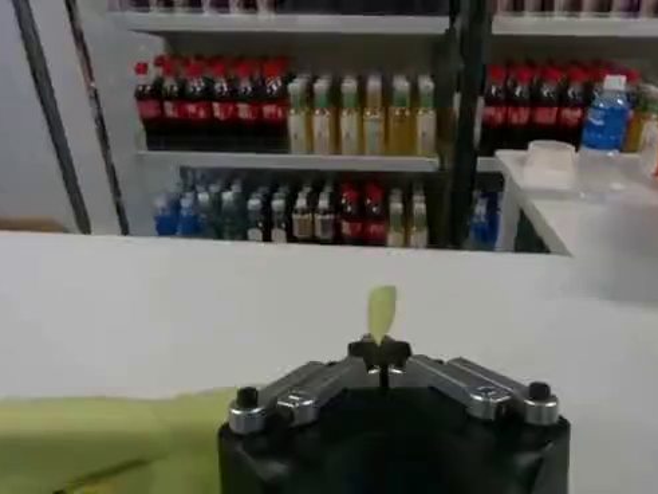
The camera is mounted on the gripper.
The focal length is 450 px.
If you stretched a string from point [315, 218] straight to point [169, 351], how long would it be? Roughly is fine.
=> around 94 cm
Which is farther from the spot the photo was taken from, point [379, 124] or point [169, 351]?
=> point [379, 124]
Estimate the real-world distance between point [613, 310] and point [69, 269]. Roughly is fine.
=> around 63 cm
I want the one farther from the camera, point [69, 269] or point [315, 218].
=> point [315, 218]
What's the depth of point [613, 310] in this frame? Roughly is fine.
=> around 44 cm
